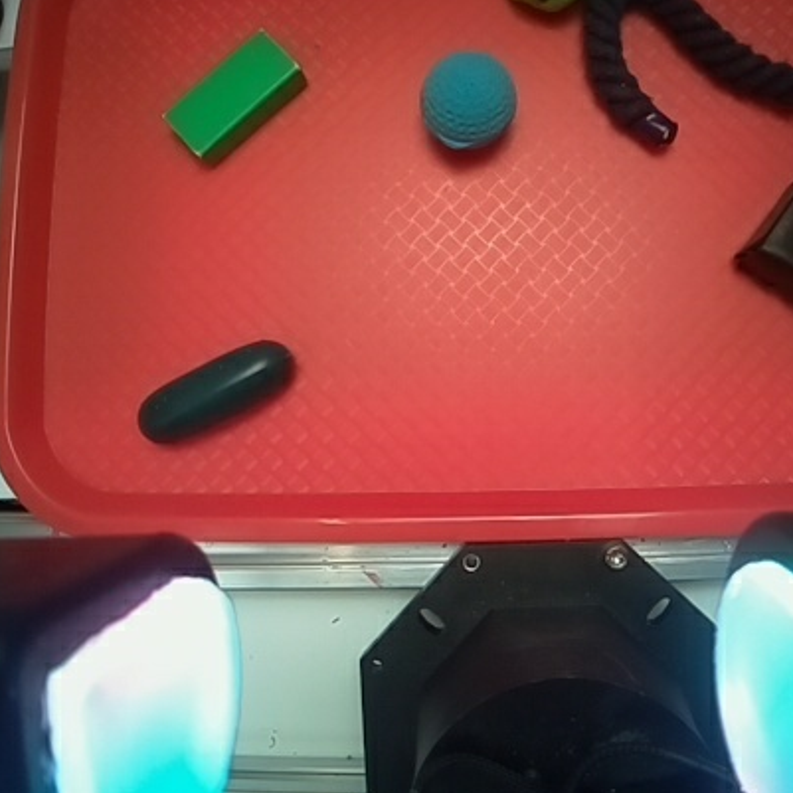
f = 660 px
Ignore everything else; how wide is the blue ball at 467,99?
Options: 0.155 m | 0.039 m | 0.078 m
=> 0.039 m
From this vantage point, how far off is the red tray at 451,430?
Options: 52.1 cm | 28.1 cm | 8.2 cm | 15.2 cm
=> 28.1 cm
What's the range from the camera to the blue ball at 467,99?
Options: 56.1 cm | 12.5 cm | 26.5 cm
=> 26.5 cm
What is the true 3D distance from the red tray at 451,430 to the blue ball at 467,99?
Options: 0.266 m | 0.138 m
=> 0.138 m
